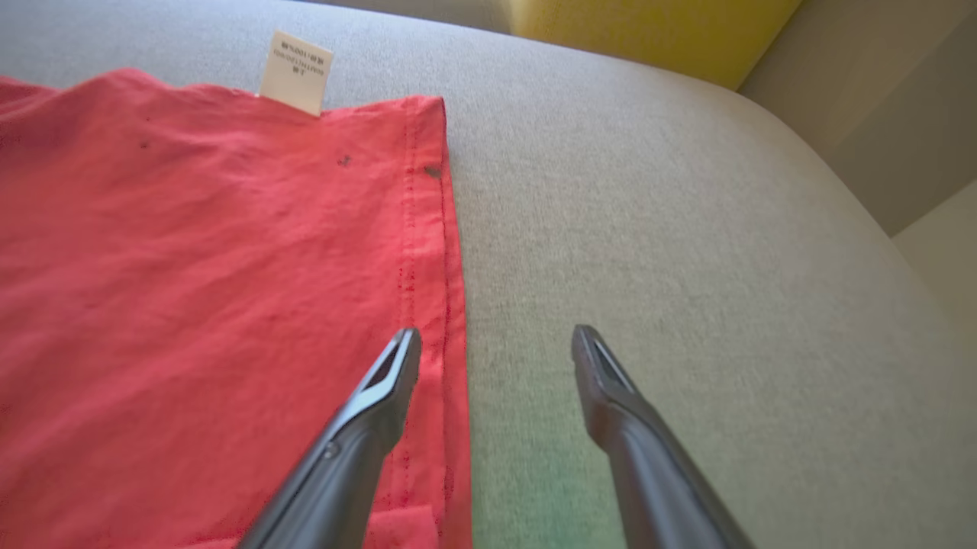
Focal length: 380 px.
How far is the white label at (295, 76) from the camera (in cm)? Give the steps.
Real span ≈ 2.8 cm
Edges: (288, 105), (305, 42)
Span in pixels = √((305 − 288)² + (105 − 42)²) = 65 px
Depth = focal length × real span / span in pixels = 380 × 2.8 / 65 = 16.4 cm
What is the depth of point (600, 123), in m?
0.24
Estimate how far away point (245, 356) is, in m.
0.11
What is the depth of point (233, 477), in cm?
10.0
